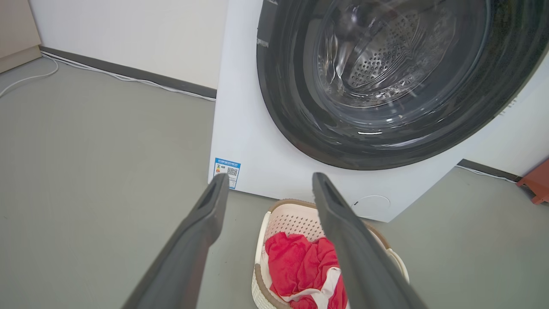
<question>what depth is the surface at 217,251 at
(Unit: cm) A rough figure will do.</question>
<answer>About 51 centimeters.</answer>
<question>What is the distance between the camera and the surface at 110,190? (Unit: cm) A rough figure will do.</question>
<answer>The depth is 53 centimeters.</answer>
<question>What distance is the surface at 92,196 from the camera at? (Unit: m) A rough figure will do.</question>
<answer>That's 0.50 meters.</answer>
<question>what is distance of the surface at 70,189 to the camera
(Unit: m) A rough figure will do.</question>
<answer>Looks like 0.49 meters.</answer>
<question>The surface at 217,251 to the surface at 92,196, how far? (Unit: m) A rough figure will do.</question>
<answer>Around 0.34 meters, point to point.</answer>
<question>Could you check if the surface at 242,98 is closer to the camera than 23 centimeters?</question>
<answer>no</answer>
